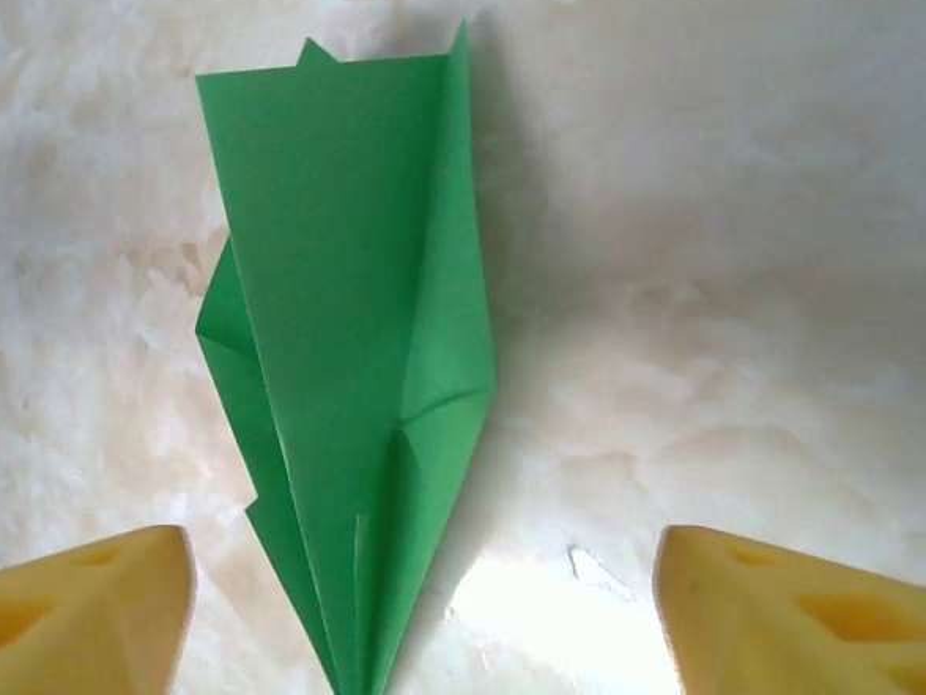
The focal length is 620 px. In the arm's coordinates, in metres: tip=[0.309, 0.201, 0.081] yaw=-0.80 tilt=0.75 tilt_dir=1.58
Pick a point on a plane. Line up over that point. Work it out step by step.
Plane: pixel (351, 364)
Going straight down, the gripper lands at: (587, 474)
Offset right in the image ≈ -0.051 m
Offset up in the image ≈ 0.028 m
Image right, in the arm's axes = (cos(yaw), sin(yaw)) = (cos(-0.80), sin(-0.80)) = (0.697, -0.717)
Image up, in the arm's axes = (-sin(yaw), cos(yaw)) = (0.717, 0.697)
Move = offset right × image right + offset up × image up = -0.051 × (0.697, -0.717) + 0.028 × (0.717, 0.697) = (-0.015, 0.056) m
New position = tip + move = (0.309, 0.201) + (-0.015, 0.056) = (0.294, 0.257) m
Length of the move = √((-0.015)² + 0.056²) = 0.058 m
Lined up to begin with (within 0.02 m)? 0.058 ≥ 0.02, so no
